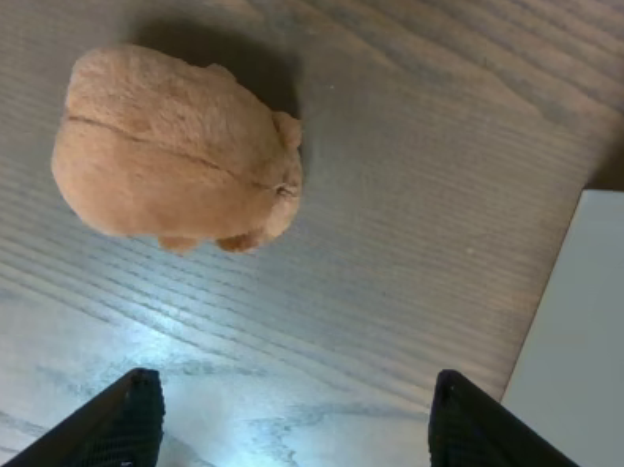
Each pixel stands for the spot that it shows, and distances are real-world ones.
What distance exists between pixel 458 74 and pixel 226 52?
4.94 inches

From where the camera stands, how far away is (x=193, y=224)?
0.20 m

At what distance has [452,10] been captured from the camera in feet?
0.90

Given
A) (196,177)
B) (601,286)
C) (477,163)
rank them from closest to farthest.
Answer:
(196,177), (601,286), (477,163)

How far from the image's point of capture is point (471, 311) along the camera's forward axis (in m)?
0.30

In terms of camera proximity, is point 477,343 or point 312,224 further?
point 477,343

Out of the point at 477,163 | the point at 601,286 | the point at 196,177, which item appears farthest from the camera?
the point at 477,163

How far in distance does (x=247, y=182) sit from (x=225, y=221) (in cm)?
1.9

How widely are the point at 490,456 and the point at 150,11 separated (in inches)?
10.24

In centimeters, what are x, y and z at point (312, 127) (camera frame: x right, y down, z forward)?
(0.0, -5.7, 27.5)

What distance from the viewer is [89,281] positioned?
0.27 metres

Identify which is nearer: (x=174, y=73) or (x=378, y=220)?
(x=174, y=73)

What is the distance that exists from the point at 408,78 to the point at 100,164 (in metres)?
0.17

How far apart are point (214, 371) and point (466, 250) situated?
0.16 metres

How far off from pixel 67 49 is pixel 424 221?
211 mm

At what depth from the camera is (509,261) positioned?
29.7 centimetres

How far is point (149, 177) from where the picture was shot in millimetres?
185

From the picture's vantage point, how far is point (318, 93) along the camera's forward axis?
273 millimetres

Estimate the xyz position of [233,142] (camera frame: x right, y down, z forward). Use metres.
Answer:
(-0.030, -0.034, 0.190)

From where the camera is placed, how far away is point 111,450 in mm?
77

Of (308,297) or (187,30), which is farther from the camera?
(308,297)

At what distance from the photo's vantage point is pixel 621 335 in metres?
0.24

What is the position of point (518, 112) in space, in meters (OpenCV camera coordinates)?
(0.114, -0.067, 0.286)
